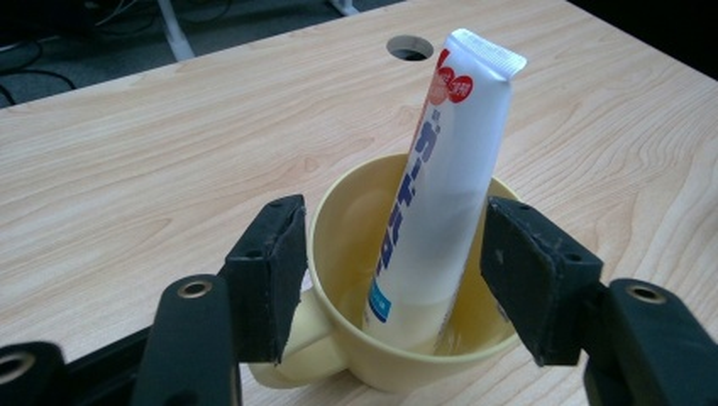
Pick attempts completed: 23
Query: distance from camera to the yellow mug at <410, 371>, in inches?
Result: ~4.8 inches
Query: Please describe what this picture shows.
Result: The picture shows two black gripper fingers on either side of a yellow mug that holds a white tube with blue and red printing, on a light wooden table.
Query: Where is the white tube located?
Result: Inside the yellow mug
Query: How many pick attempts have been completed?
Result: A total of 23 pick attempts have been completed.
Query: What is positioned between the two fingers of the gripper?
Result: A yellow mug containing a white tube is positioned between the gripper's fingers.
